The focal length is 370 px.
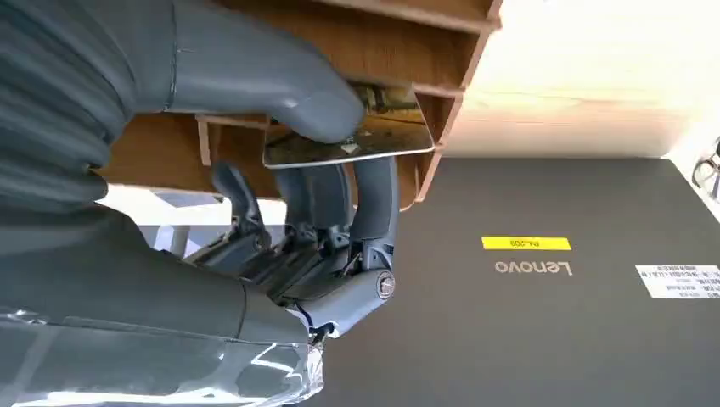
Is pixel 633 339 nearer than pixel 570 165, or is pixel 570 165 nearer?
pixel 633 339

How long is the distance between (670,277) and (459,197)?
178 mm

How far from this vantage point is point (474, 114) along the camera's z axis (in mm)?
331

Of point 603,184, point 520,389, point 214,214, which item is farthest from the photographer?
point 214,214

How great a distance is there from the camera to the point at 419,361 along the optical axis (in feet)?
0.835

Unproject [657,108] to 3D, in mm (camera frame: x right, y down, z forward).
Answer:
(261, -86, 319)

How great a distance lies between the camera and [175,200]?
1.530 ft

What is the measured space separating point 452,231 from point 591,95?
162 mm

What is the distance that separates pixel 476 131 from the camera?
1.159 feet

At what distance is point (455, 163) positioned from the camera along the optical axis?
0.382 meters

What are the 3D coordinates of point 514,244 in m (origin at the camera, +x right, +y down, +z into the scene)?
(0.133, 0.033, 0.316)

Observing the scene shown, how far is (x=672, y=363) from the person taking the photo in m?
0.251

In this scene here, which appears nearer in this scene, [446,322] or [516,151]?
[446,322]

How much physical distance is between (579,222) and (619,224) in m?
0.035

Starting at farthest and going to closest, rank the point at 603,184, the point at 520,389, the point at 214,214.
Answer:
the point at 214,214 → the point at 603,184 → the point at 520,389

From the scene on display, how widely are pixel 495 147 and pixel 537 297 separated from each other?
15.9cm

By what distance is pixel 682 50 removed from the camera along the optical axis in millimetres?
260

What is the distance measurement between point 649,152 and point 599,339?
0.229 m

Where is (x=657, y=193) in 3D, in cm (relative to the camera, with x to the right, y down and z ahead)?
(28.7, -1.2, 35.1)

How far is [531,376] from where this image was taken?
0.248 m

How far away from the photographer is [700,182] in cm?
40.5

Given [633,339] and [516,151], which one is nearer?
[633,339]

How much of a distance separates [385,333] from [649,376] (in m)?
0.181
